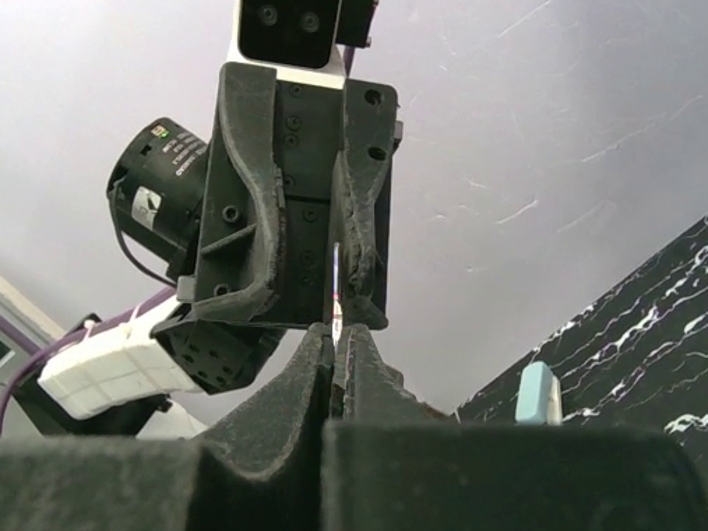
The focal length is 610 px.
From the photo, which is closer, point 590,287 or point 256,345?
point 256,345

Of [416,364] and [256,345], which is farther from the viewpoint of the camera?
[416,364]

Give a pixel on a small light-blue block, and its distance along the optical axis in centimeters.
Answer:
(531, 391), 64.0 centimeters

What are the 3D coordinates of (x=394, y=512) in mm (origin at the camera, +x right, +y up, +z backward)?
(2, -13, -31)

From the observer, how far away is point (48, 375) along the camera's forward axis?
48.3 centimetres

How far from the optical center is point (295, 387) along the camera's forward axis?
0.100m

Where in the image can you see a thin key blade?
(335, 289)

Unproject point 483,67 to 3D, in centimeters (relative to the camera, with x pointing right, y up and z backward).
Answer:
(15.4, 23.4, -71.3)

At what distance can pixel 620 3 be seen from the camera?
0.695 m

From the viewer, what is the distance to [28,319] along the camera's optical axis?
0.772 metres

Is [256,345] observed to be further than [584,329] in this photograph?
No

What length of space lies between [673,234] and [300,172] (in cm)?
65.4

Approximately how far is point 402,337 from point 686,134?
1.450 ft

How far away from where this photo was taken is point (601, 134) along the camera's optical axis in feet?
2.427

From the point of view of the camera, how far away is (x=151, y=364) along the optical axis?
1.376 ft

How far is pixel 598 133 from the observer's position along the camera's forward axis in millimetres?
739

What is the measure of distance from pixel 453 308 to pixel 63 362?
1.598ft

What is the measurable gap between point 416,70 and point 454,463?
725 millimetres

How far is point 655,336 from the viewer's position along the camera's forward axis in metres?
0.634
